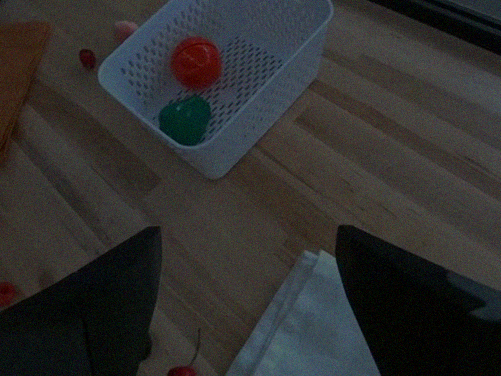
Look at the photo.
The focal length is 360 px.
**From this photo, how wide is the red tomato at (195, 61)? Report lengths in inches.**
2.1 inches

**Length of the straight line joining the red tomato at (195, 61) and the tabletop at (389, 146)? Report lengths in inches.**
8.3 inches

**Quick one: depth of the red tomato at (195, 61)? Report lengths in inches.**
14.7 inches

